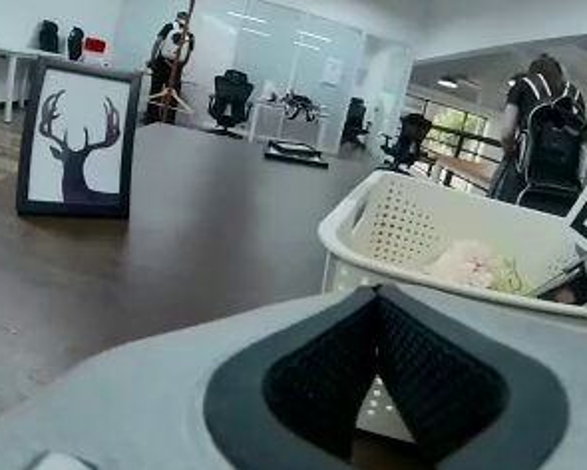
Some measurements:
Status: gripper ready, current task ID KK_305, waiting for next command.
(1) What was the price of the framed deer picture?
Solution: Can't tell from the photo.
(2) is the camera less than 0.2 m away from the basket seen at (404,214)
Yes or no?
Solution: No
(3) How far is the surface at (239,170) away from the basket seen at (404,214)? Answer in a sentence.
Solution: A straight line from the surface at (239,170) to the basket seen at (404,214) would be 0.486 m long.
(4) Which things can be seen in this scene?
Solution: In view are a table, a picture frame, a white basket with pale flowers, office chairs, glass walls, people wearing backpacks and a dark gripper.
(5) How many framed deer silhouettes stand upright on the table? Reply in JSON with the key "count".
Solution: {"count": 1}
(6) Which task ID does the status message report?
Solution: The status message reports task ID KK_305.
